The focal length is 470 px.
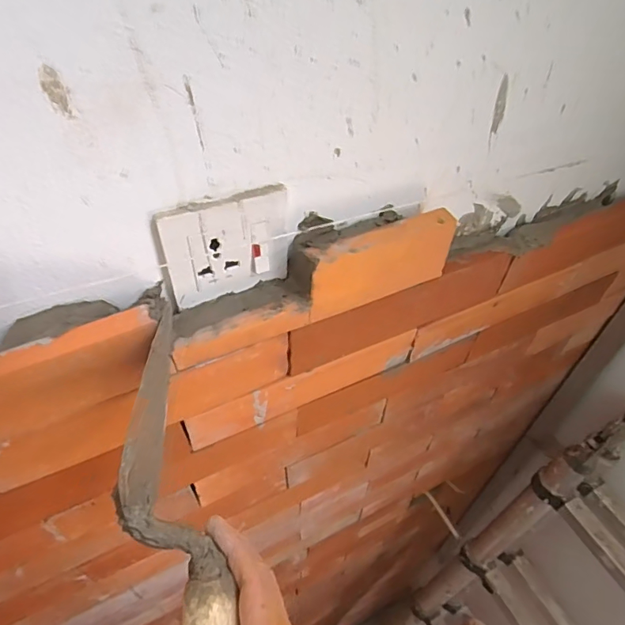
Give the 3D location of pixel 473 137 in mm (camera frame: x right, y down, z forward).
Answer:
(123, -134, 358)

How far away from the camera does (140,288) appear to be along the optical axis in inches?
12.50

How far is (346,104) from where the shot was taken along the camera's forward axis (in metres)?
0.289

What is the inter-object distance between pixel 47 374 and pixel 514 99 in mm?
370

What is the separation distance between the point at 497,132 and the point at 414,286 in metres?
0.136

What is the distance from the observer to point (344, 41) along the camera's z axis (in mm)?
262

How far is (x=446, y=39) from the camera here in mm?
289

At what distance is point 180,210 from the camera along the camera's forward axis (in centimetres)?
28.6

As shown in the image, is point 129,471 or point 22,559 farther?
point 22,559

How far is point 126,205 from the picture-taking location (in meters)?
0.273

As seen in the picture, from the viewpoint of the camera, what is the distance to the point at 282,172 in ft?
0.997

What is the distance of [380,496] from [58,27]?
31.95 inches

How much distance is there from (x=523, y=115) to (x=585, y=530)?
0.704m

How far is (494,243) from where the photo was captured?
0.446m

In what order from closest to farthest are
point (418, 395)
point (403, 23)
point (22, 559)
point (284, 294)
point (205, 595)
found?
point (205, 595) → point (403, 23) → point (284, 294) → point (22, 559) → point (418, 395)

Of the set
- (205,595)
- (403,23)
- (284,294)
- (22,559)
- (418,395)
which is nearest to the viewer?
(205,595)

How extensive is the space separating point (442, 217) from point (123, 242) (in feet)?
0.766

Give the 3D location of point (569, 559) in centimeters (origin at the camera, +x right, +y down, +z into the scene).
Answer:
(62.0, 59.7, 113.3)

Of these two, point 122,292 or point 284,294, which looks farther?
point 284,294

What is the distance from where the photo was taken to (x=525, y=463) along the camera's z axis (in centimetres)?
101.3

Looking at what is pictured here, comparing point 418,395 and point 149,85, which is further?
point 418,395

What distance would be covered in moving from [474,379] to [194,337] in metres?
0.445

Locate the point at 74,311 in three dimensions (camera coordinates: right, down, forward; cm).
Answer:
(-15.2, -0.1, 30.0)
